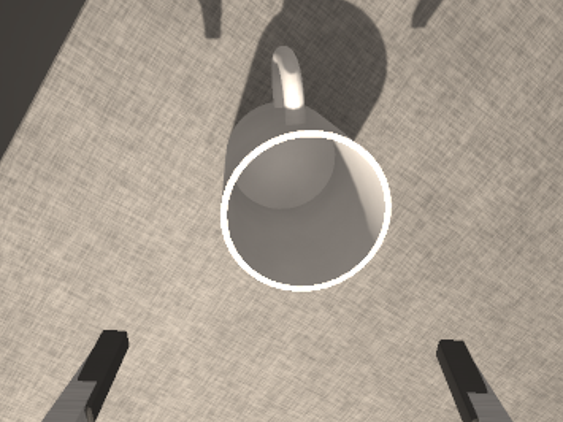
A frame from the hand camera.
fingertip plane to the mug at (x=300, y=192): 17.7 cm.
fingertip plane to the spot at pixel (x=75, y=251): 15.5 cm.
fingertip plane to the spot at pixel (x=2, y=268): 14.7 cm.
